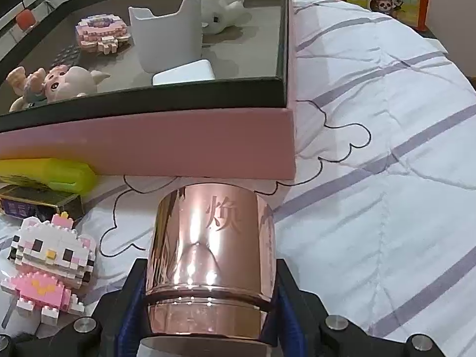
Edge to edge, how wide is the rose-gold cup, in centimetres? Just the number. 4.2
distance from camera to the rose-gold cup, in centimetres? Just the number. 8.9
